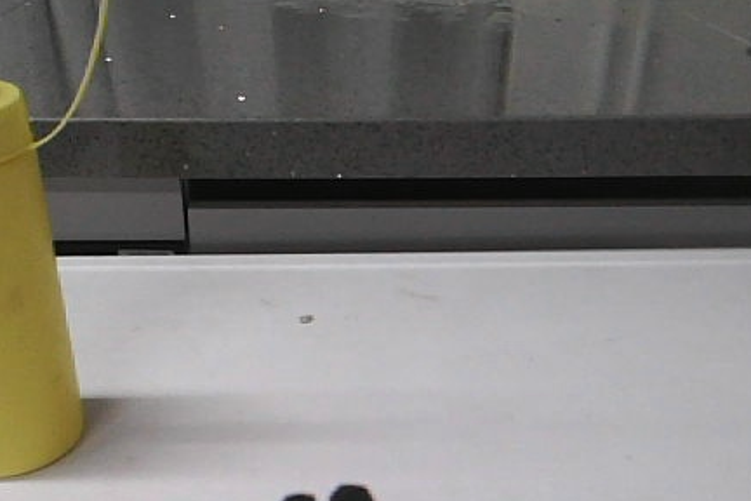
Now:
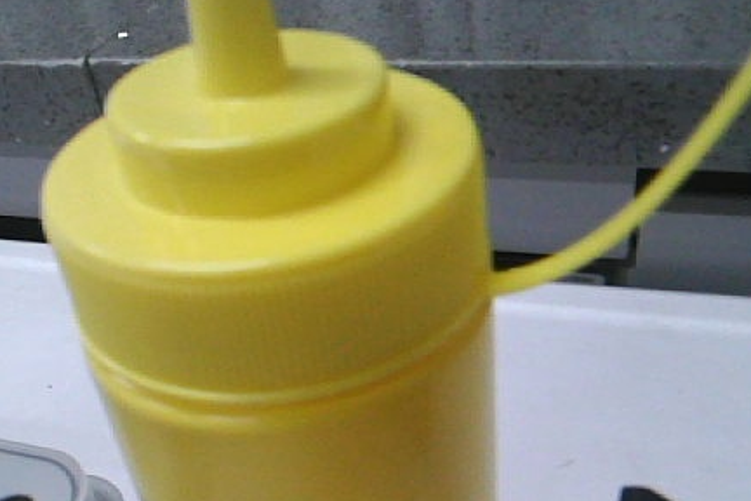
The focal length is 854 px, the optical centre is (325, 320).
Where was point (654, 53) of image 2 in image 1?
[173, 115]
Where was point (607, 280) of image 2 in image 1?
[174, 253]
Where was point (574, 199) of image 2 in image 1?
[148, 202]
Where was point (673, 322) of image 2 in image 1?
[207, 268]
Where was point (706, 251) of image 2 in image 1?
[226, 231]
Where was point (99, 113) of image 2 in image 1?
out of view
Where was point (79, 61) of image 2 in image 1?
out of view
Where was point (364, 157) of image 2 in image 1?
out of view
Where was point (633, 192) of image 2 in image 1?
[179, 196]
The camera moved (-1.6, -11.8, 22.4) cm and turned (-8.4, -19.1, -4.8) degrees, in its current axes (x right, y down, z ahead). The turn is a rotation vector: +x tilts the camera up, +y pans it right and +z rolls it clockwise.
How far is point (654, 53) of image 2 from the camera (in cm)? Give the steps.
In image 1: (173, 115)
Lens distortion: small
With the camera's turn undone = (173, 115) rotated by (8.4, 19.1, 4.8) degrees = (484, -25)
Shift in x = 484 - 654 = -170 px
Pixels from centre = 484 - 325 = 159 px
Depth = (focal length × move right - pixels from centre × move ahead) / shift = (854 × (-1.6) - 159 × 22.4) / (-170) = (-1366.4 - 3561.6) / (-170) = -4928 / (-170) = 29.0 cm
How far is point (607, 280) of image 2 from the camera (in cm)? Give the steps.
In image 1: (174, 253)
Lens distortion: small
With the camera's turn undone = (174, 253) rotated by (8.4, 19.1, 4.8) degrees = (473, 123)
Shift in y = 123 - 280 = -157 px
Pixels from centre = 123 - 320 = -197 px
Depth = (focal length × move down - pixels from centre × move ahead) / shift = (854 × (-11.8) - (-197) × 22.4) / (-157) = (-10077.2 - (-4412.8)) / (-157) = -5664.4 / (-157) = 36.1 cm
